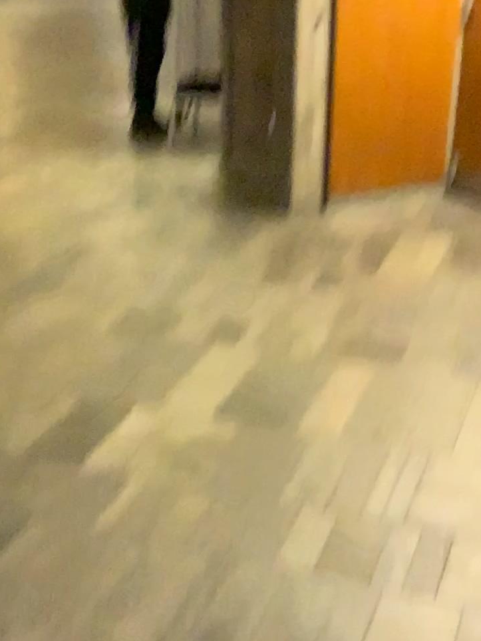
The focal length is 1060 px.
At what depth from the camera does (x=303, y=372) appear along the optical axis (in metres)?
4.21

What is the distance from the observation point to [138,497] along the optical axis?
3.27m

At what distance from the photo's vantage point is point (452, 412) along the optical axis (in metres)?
3.88

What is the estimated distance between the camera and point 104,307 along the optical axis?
194 inches

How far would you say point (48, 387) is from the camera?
407 centimetres

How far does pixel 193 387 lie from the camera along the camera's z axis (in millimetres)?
4058

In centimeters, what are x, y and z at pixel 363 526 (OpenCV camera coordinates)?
(36, 61, 311)

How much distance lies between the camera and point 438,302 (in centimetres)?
500

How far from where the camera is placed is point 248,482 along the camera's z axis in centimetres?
337

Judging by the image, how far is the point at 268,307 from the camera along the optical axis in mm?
4890
